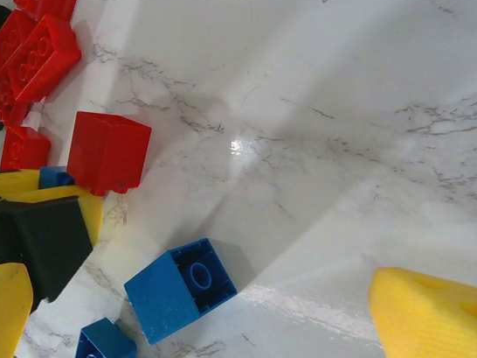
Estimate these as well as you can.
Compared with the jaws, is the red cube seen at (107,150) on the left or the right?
left
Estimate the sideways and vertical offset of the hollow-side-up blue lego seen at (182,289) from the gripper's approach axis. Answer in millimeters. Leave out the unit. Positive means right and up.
[-8, -46]
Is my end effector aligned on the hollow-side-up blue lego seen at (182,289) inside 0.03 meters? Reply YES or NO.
NO
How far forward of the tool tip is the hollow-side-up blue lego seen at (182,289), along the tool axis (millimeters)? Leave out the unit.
42
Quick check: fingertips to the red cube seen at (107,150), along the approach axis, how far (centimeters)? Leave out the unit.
9.8
